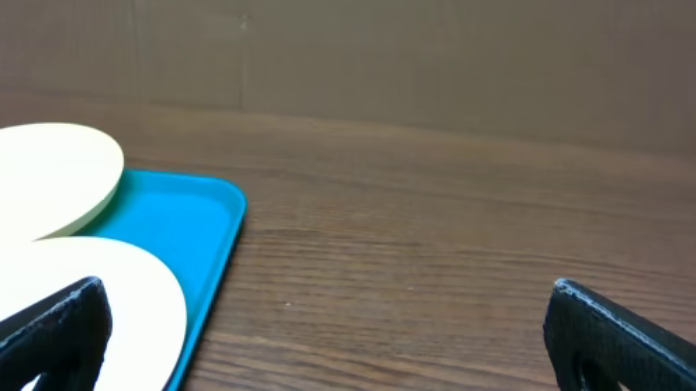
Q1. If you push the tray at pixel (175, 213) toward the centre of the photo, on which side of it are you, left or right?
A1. left

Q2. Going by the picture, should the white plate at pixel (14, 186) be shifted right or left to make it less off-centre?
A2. right

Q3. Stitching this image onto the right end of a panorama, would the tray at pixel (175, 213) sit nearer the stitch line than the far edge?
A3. yes

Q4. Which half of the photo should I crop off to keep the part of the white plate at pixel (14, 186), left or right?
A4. right

